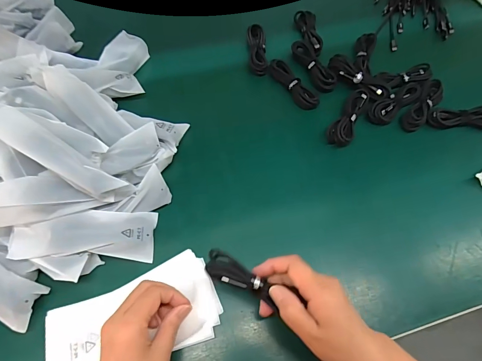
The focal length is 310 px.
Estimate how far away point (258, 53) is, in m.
0.529
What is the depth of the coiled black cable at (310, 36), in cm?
56.5
